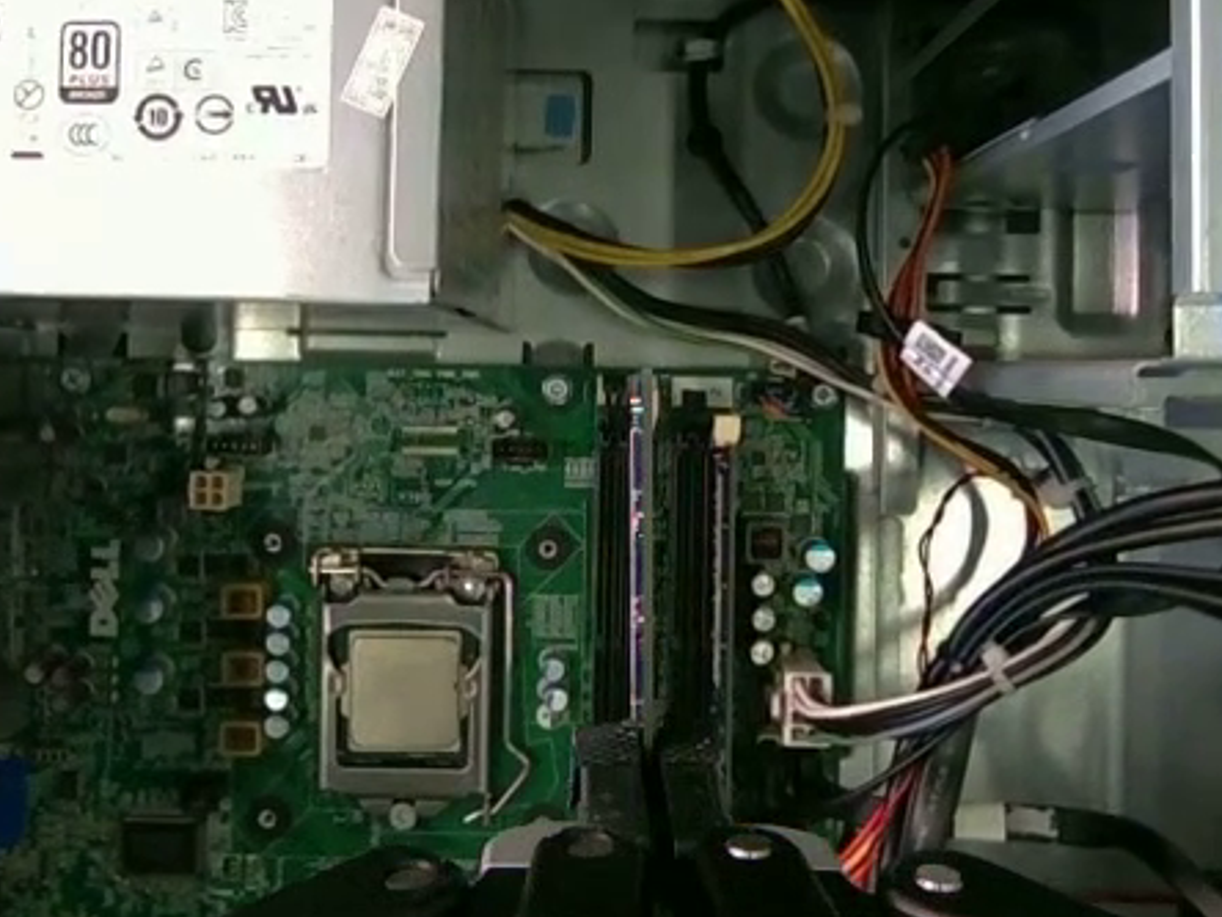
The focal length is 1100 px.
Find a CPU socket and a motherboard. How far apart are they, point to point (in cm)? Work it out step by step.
CPU socket: at (405, 722), depth ≈ 29.0 cm
Motherboard: at (301, 607), depth ≈ 29.5 cm
Offset across the image ≈ 4.1 cm
Depth offset = 29.5 - 29.0 = 0.5 cm
Total distance = sqrt(offset across the image^2 + depth offset^2) = sqrt(4.1^2 + 0.5^2) = 4.1 cm
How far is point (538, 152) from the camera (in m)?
0.309
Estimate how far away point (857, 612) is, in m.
0.301
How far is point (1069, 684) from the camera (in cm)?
30.9
